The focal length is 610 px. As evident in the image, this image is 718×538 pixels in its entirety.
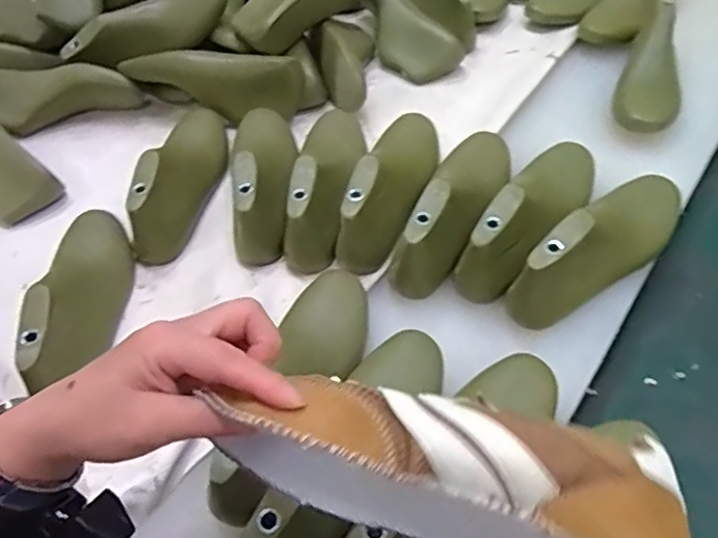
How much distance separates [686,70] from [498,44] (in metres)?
0.265

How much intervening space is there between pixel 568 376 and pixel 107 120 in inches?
27.40

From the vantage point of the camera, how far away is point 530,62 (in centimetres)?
88.5

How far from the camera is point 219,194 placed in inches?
29.64

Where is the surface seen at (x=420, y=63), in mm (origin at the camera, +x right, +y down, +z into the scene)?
(89, -297, 876)

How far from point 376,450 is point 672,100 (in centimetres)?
68.6

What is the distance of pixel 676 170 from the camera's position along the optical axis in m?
0.738

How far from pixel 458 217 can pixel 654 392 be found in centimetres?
25.5

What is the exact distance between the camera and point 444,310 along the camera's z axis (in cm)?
60.9

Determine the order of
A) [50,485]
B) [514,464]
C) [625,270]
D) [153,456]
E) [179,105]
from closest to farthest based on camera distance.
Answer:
[514,464], [50,485], [153,456], [625,270], [179,105]

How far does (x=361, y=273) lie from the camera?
2.101 feet

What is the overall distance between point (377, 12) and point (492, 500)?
32.02 inches

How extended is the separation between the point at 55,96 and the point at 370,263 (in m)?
0.509

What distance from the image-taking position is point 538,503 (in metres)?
0.266

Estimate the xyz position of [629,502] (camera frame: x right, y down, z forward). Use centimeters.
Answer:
(11.6, 10.0, 26.0)

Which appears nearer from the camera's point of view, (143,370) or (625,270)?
(143,370)

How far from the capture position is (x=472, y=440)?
266 millimetres

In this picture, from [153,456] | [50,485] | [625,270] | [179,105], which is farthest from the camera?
[179,105]

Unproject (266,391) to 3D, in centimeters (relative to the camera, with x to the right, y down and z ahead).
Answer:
(-4.2, 5.5, 27.5)

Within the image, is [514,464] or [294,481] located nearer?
[514,464]

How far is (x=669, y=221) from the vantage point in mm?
637

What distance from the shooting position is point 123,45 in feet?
2.709

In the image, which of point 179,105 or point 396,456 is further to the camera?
point 179,105
